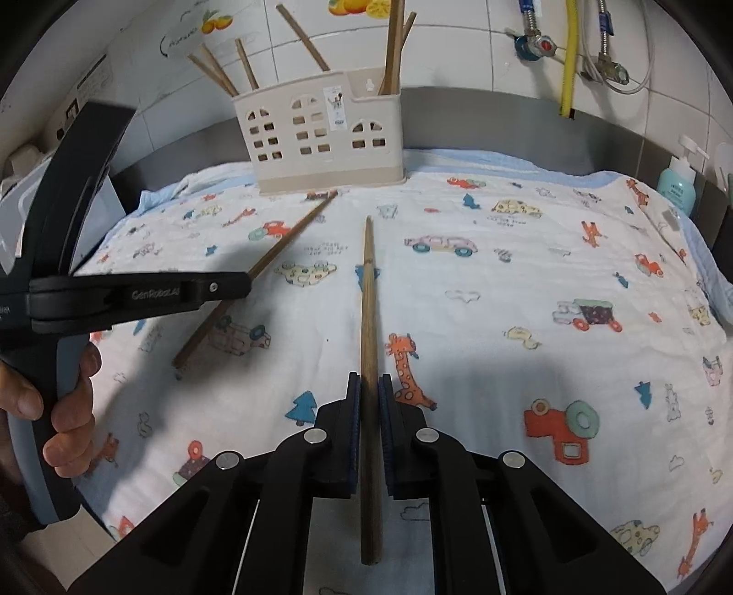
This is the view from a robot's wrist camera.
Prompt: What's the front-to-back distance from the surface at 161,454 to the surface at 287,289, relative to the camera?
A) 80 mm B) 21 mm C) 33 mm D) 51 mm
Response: A

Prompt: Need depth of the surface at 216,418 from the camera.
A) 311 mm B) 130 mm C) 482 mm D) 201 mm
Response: B

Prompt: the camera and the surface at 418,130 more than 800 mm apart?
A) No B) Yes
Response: A

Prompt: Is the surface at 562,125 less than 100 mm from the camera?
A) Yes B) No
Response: B

